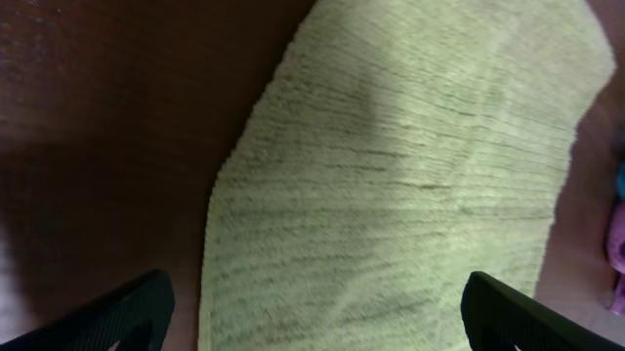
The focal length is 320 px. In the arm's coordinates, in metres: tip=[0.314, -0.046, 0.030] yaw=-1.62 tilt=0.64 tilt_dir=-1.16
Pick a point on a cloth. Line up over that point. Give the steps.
Cloth: at (394, 172)
Spot straight below the gripper: (256, 243)
Error right in the image ≈ 0.076 m
Error up in the image ≈ 0.024 m
Image right, in the arm's axes = (cos(yaw), sin(yaw)) = (cos(-1.62), sin(-1.62)) = (-0.049, -0.999)
Image up, in the arm's axes = (-sin(yaw), cos(yaw)) = (0.999, -0.049)
Move = error right · image right + error up · image up = 0.076 · (-0.049, -0.999) + 0.024 · (0.999, -0.049) = (0.020, -0.077) m
Goal = tip + move = (0.314, -0.046) + (0.020, -0.077) = (0.334, -0.123) m
Distance to move = √(0.020² + (-0.077)²) = 0.080 m
Already lined up (within 0.02 m)? 0.080 ≥ 0.02, so no
